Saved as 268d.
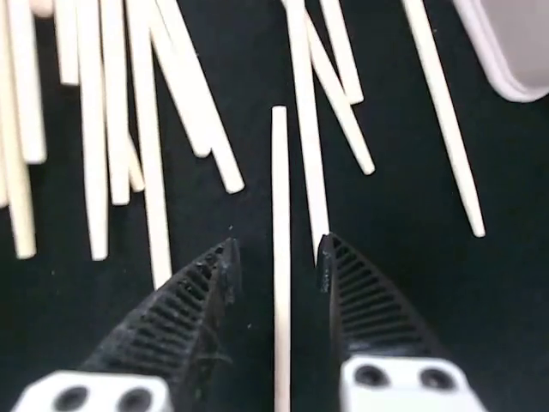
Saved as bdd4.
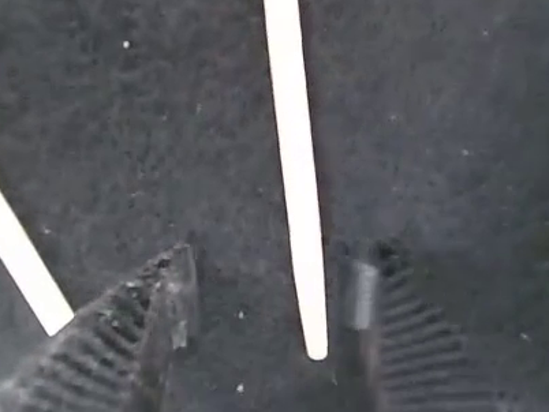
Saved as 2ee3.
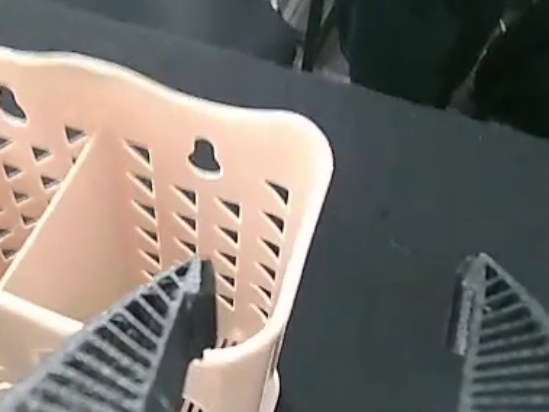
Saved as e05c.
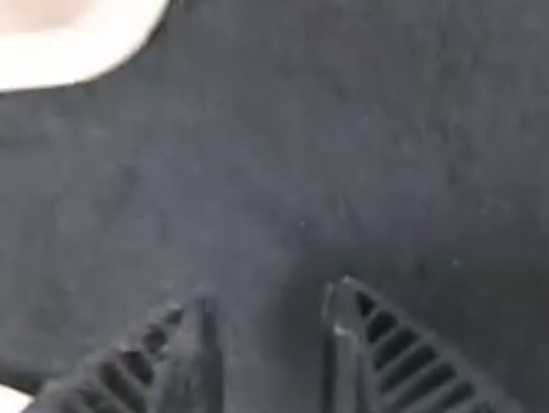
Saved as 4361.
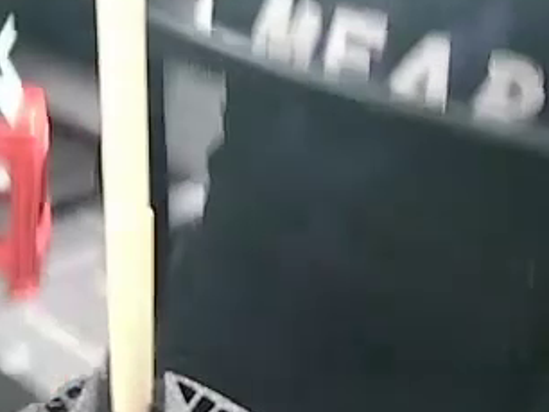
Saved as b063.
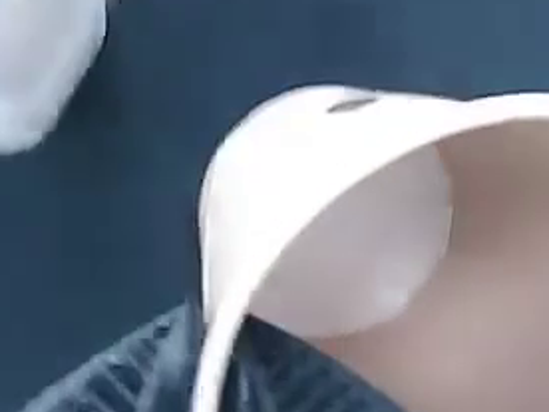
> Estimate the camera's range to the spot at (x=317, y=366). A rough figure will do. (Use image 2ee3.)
Around 30 centimeters.
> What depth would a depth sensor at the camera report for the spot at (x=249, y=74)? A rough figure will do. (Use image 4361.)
Around 61 centimeters.
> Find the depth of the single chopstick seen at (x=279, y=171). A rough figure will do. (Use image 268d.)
Around 13 centimeters.
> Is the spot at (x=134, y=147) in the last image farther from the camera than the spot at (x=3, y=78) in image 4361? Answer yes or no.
No.
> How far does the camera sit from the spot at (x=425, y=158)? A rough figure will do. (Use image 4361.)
Around 57 centimeters.
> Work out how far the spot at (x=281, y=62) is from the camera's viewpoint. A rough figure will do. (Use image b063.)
Around 35 centimeters.
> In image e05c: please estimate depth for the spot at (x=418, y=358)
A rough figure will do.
Around 11 centimeters.
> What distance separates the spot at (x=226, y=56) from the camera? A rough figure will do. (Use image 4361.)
Around 62 centimeters.
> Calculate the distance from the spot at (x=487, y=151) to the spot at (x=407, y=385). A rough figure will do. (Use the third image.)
Around 14 centimeters.
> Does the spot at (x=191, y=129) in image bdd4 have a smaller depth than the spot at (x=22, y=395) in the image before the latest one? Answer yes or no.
Yes.
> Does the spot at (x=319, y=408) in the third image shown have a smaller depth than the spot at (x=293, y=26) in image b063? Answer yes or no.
Yes.
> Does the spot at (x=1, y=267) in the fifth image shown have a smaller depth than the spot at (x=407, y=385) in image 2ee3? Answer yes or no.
No.
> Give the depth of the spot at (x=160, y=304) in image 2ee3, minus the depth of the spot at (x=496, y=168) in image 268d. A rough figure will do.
-4 centimeters.
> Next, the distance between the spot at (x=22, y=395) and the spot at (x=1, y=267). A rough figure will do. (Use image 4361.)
Around 101 centimeters.
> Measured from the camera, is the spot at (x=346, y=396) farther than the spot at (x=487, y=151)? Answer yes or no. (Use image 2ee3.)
No.
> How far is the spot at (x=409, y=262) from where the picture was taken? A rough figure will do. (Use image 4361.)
Around 62 centimeters.
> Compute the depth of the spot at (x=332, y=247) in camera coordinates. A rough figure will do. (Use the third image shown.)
Around 33 centimeters.
